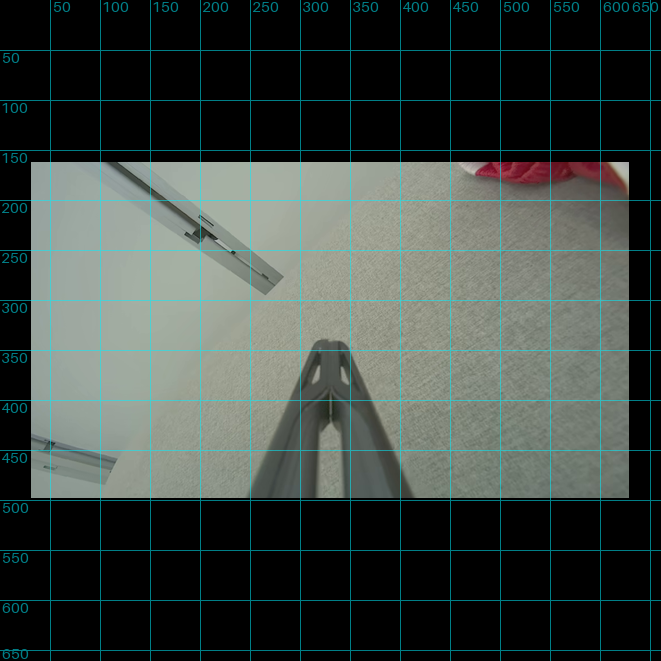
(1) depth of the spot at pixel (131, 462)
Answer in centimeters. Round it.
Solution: 54
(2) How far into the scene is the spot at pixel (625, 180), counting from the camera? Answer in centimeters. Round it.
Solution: 11
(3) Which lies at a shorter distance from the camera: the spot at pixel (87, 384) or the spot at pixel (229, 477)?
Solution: spot at pixel (229, 477)
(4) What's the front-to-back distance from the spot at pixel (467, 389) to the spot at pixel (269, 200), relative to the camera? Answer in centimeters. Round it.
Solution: 47
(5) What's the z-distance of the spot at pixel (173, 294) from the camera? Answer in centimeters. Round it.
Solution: 71
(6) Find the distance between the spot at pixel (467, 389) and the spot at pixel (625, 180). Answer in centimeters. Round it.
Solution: 11
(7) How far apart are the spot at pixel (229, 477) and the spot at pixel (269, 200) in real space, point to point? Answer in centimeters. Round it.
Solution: 57
